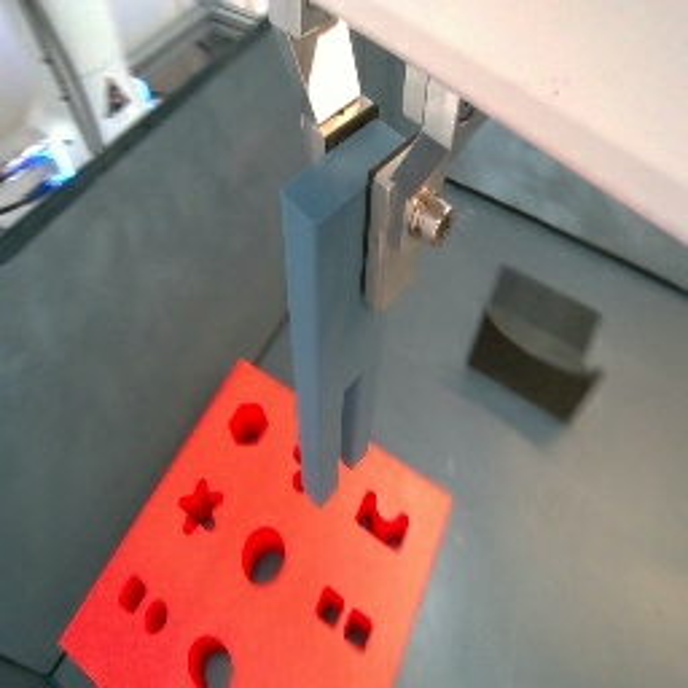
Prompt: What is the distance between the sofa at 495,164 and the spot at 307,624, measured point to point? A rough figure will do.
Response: Not visible

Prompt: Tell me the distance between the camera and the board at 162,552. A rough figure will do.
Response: 35 centimetres

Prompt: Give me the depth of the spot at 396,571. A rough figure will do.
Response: 34 centimetres

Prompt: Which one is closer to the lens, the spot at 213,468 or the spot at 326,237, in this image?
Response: The spot at 326,237

